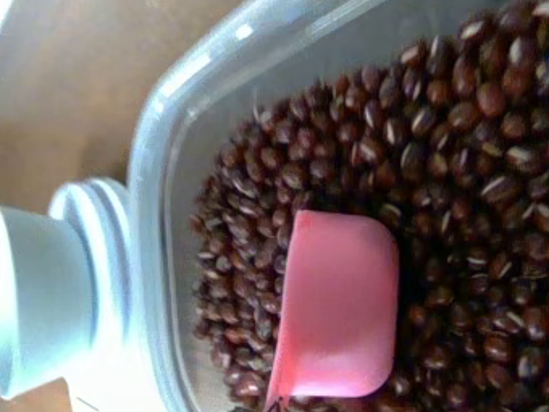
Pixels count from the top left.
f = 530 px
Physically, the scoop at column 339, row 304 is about 3.9 cm in length.
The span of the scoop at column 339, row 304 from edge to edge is 2.5 cm.
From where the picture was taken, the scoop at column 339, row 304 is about 10.8 cm away.
